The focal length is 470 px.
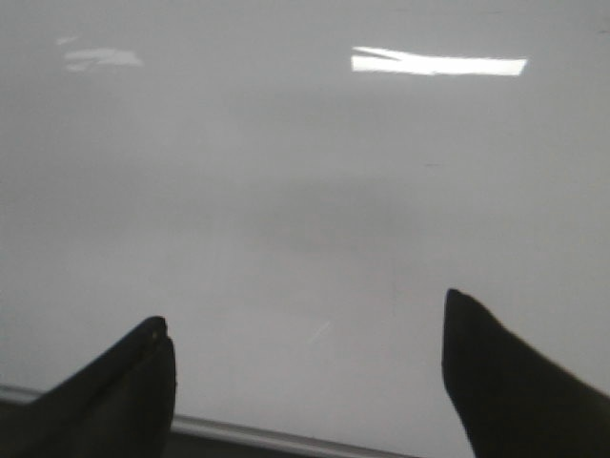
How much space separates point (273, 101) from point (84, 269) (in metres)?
0.198

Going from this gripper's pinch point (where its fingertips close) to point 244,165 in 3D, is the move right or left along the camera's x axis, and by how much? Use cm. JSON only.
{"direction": "left", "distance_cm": 4.7}

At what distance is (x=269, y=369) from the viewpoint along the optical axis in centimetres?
34.8

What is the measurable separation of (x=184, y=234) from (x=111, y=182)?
0.068m

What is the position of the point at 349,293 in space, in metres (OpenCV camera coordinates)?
(0.029, 0.054, 0.337)

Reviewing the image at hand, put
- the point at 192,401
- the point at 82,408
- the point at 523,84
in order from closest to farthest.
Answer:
the point at 82,408
the point at 523,84
the point at 192,401

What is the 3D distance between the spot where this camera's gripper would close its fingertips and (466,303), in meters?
0.039

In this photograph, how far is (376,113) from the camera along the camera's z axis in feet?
1.030

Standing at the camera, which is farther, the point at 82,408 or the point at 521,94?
the point at 521,94

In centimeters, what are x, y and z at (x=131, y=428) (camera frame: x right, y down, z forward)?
(-3.4, 4.0, 9.1)

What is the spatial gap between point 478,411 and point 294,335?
0.253 meters

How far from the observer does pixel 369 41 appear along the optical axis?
1.001 ft

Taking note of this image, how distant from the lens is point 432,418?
33.3 cm

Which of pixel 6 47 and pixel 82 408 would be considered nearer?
pixel 82 408

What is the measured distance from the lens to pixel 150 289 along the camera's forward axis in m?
0.359

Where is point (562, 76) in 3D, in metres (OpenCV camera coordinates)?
(0.158, -0.088, 0.293)

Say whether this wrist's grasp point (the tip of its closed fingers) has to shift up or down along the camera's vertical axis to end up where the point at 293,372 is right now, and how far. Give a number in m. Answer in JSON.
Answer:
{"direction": "down", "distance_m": 0.081}

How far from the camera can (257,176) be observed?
337mm

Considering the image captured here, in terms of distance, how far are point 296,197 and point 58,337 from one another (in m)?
0.226

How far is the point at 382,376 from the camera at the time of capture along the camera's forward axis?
336mm

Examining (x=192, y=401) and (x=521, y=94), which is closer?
(x=521, y=94)

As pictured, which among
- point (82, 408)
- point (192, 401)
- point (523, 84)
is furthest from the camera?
point (192, 401)

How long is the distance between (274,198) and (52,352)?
0.223 meters

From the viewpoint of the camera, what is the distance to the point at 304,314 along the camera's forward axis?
13.42 inches

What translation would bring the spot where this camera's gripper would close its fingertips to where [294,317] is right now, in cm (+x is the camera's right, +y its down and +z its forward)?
(-1.2, 4.0, 22.5)

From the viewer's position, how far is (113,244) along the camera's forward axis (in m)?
0.360

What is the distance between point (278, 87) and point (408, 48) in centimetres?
8.9
